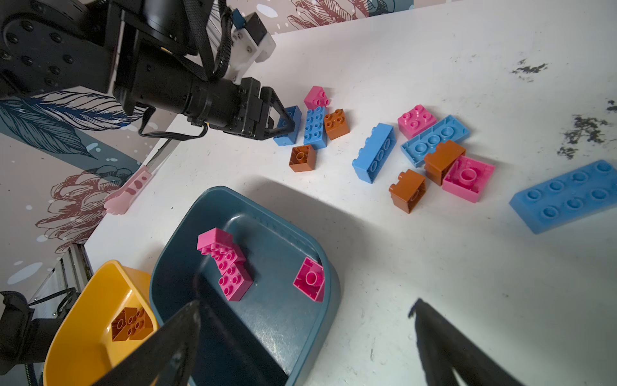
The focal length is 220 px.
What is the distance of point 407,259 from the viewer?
8.77 inches

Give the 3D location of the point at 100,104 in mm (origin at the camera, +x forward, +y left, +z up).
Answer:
(589, 563, 214)

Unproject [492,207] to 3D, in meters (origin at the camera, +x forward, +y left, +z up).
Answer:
(0.209, -0.178, -0.017)

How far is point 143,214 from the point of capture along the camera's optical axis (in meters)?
0.50

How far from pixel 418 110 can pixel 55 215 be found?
88.0 centimetres

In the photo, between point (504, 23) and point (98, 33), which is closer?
point (98, 33)

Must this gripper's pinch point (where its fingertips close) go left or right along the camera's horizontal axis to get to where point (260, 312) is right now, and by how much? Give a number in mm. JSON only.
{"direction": "left", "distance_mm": 58}

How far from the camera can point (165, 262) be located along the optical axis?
0.30 m

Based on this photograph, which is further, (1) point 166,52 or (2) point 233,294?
(2) point 233,294

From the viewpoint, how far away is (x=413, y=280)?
0.21 m

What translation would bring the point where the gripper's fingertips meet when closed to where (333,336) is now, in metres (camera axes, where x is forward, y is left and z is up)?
(0.129, -0.027, -0.092)

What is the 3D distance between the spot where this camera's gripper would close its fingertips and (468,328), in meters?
0.17

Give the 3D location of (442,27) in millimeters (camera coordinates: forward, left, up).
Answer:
(333, -208, 232)

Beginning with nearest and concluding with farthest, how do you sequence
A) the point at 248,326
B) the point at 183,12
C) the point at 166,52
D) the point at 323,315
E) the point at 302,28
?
the point at 323,315 → the point at 183,12 → the point at 166,52 → the point at 248,326 → the point at 302,28

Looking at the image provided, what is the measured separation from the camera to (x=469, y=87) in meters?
0.27

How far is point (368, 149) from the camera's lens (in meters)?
0.26

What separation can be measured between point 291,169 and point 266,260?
0.14 m

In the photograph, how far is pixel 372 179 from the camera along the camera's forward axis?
274 millimetres

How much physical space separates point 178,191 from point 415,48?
0.52 m

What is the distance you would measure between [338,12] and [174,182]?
51.3cm

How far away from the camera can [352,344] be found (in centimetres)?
21.3

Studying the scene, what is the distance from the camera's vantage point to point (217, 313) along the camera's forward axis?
0.29 m

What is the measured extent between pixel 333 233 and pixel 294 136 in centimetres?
17.7

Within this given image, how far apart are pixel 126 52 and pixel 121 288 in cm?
37.8

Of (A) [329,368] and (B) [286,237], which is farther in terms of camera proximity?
(B) [286,237]

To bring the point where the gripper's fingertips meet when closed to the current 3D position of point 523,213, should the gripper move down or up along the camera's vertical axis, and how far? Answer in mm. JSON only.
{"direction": "up", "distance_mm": 30}

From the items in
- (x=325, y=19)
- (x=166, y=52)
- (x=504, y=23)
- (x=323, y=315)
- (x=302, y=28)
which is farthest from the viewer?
(x=302, y=28)
